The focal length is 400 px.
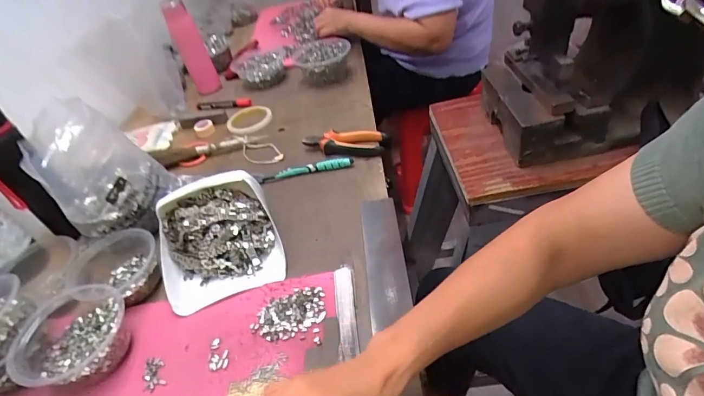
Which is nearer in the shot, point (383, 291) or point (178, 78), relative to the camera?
point (383, 291)

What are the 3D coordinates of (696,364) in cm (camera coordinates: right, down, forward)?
(21.9, 10.6, 25.3)

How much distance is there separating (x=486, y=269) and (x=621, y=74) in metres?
0.422

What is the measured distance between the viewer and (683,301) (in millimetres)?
271

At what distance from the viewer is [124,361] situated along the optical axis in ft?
1.501

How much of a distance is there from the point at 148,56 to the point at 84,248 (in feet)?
1.573

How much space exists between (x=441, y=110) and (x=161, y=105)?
64.7 cm

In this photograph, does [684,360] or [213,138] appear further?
[213,138]

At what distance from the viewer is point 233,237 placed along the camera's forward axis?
1.765ft

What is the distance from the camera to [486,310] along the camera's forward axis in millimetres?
365

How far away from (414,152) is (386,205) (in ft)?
3.115

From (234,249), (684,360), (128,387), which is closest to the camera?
(684,360)

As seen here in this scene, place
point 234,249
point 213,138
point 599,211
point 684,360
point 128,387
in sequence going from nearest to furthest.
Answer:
point 684,360 → point 599,211 → point 128,387 → point 234,249 → point 213,138

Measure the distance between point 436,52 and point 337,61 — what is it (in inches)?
12.54

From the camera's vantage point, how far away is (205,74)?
1.006 metres

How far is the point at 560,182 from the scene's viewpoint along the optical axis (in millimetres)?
607

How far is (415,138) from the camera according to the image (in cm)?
145.4

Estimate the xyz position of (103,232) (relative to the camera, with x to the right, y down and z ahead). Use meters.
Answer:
(-0.359, 0.050, 0.574)

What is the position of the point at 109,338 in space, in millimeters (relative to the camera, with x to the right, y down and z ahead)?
(-266, 155, 437)

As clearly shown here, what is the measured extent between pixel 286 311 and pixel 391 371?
6.81 inches

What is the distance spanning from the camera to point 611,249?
1.155ft

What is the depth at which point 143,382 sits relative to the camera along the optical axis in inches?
17.15
